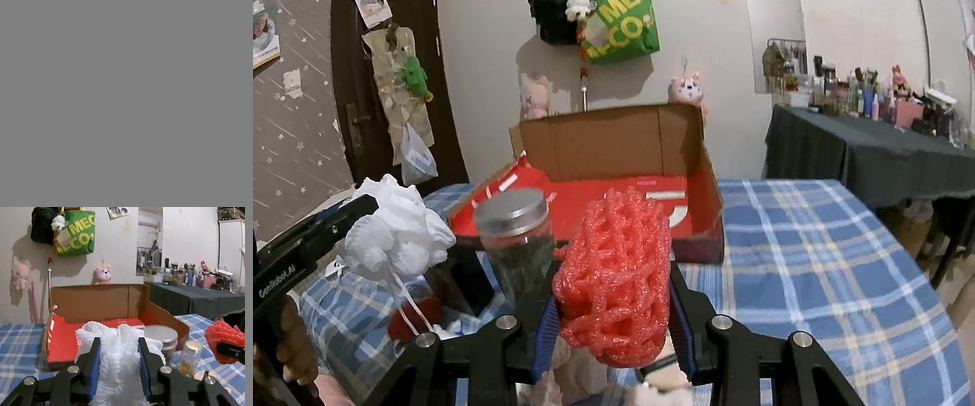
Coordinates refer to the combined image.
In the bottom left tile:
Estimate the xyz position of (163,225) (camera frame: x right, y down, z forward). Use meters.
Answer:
(0.446, -0.881, 1.407)

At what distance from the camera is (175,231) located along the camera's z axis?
1473mm

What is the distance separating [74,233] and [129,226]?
22.93 inches

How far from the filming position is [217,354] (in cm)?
18.4

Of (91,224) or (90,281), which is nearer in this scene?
(91,224)

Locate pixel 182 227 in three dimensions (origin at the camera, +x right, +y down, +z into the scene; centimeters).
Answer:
(71.0, -92.4, 148.6)

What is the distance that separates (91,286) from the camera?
0.510 meters

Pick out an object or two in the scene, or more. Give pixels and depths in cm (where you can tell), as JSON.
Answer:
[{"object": "white mesh bath pouf", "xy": [119, 354]}, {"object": "open red cardboard box", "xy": [94, 303], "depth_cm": 53.1}]

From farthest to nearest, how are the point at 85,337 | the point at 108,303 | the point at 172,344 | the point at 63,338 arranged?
the point at 108,303
the point at 63,338
the point at 172,344
the point at 85,337

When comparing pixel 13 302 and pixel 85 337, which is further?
pixel 13 302

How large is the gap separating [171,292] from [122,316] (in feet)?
2.111

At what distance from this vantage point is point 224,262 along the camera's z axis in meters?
1.689

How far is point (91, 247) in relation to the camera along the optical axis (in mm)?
1107

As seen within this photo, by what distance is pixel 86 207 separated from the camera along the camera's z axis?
112.1 cm

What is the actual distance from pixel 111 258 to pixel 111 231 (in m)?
0.260

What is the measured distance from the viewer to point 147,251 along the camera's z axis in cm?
144.3

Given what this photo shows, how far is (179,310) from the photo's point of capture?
39.51 inches

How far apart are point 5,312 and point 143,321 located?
1.355m
